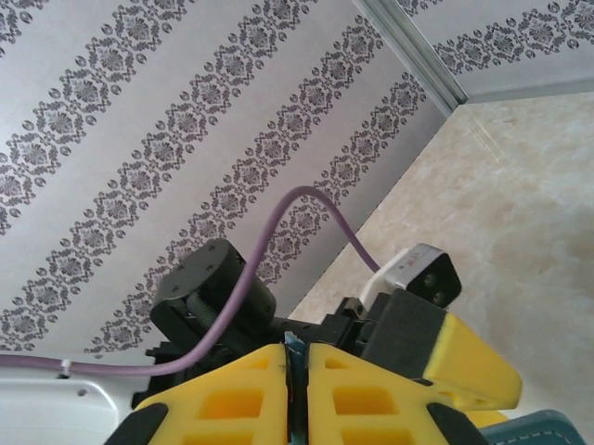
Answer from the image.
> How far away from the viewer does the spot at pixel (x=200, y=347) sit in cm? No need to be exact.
Around 23 centimeters
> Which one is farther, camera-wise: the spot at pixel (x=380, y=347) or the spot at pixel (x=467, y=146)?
The spot at pixel (x=467, y=146)
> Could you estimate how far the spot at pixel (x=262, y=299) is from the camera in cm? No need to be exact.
Around 25 centimeters
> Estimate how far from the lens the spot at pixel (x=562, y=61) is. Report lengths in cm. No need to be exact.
Around 48 centimeters
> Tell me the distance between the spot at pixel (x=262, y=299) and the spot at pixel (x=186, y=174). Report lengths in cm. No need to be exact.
Around 41 centimeters
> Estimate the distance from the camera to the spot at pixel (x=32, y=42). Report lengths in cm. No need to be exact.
Around 50 centimeters
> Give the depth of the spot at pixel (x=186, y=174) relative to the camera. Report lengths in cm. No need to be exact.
Around 60 centimeters
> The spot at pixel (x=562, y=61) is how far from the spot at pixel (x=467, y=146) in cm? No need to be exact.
Around 16 centimeters
